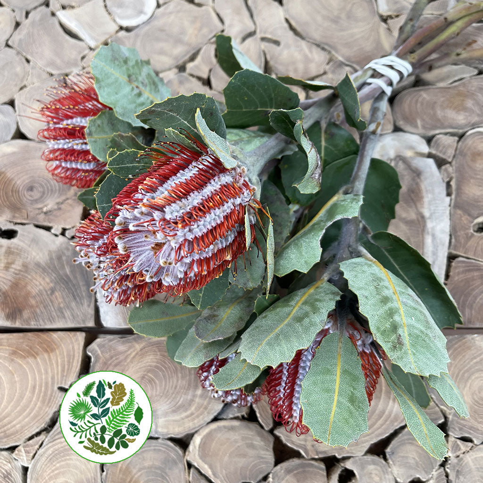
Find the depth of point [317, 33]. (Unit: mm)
Roughly 571 millimeters from the viewpoint.

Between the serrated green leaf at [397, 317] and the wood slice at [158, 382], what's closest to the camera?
the serrated green leaf

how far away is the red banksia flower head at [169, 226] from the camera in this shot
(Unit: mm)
Roughly 374 millimeters.

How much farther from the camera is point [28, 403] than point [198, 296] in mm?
74 millimeters behind.

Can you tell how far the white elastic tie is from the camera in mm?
Approximately 510 millimeters.

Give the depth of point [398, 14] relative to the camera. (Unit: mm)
Depth: 582 millimeters.

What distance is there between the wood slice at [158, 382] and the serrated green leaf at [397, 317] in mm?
That's roughly 219 millimeters.

